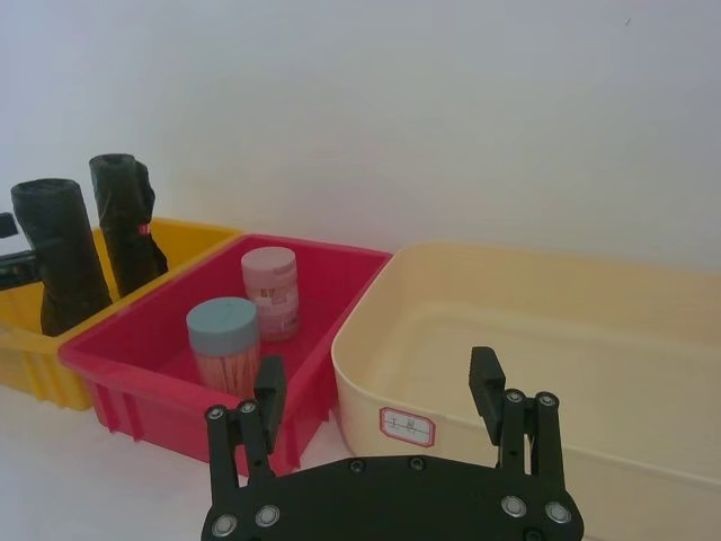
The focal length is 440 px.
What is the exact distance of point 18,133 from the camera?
654 millimetres

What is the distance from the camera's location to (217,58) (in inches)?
19.88

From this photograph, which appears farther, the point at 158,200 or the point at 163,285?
the point at 158,200

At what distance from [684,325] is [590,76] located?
0.809ft

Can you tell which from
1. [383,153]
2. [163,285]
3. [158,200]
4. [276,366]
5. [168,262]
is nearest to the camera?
[276,366]

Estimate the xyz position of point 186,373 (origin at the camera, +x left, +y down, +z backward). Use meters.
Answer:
(0.153, 0.090, -0.384)

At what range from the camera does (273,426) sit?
14.7 centimetres

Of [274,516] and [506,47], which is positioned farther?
[506,47]

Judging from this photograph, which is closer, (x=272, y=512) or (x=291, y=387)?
(x=272, y=512)

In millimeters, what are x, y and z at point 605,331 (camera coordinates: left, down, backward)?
(-240, 61, -434)

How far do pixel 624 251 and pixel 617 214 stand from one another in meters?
0.041

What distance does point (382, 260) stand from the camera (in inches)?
17.34

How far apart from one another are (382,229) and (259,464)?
1.359 feet

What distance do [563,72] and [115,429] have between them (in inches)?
18.87

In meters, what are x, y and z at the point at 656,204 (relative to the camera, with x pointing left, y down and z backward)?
(-0.282, -0.063, -0.421)

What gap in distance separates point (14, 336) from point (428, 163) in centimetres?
39.8

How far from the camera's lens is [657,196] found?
1.369 ft

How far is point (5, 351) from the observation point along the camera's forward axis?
1.103 feet

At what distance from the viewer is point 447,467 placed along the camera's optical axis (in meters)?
0.113

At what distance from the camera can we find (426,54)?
0.433 m

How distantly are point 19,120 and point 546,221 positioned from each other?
2.419 ft

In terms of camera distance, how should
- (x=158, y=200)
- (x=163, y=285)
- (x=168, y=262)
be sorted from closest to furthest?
1. (x=163, y=285)
2. (x=168, y=262)
3. (x=158, y=200)

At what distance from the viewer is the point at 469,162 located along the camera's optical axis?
0.464 metres
